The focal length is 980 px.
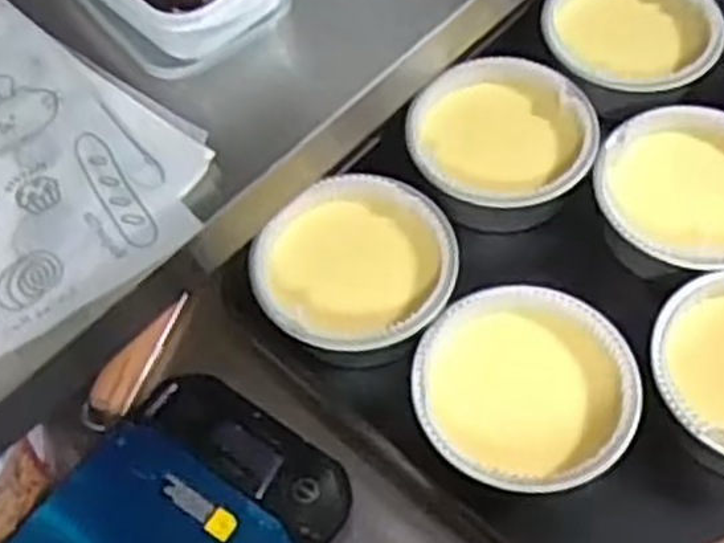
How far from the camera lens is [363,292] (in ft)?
2.190

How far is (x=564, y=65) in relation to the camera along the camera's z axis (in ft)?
2.410

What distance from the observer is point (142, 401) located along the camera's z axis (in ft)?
2.112

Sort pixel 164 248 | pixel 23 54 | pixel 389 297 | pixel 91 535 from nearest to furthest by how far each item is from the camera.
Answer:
pixel 164 248 < pixel 23 54 < pixel 91 535 < pixel 389 297

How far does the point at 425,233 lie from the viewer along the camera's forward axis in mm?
668

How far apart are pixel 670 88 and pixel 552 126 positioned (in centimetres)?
9.2

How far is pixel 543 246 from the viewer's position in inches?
28.22

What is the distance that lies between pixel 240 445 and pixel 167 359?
0.076 meters

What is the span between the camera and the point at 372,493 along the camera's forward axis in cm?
62.9

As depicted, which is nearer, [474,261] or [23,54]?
[23,54]

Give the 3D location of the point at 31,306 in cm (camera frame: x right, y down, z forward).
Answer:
(-15.0, 1.6, 44.3)

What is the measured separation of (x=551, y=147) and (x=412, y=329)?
0.623 feet

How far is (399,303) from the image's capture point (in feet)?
2.182

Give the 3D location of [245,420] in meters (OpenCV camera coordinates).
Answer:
(-0.076, 0.097, 0.638)

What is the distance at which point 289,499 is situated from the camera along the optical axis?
0.602 metres

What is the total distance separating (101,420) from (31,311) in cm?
22.2

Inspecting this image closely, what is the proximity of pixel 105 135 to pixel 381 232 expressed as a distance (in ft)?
0.807

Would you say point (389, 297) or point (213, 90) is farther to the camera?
point (389, 297)

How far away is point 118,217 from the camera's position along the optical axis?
466mm

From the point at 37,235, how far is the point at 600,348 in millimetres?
354

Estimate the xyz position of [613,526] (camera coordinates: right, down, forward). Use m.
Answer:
(0.157, 0.159, 0.617)

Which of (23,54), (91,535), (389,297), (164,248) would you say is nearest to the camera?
(164,248)

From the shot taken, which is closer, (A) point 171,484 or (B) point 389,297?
(A) point 171,484
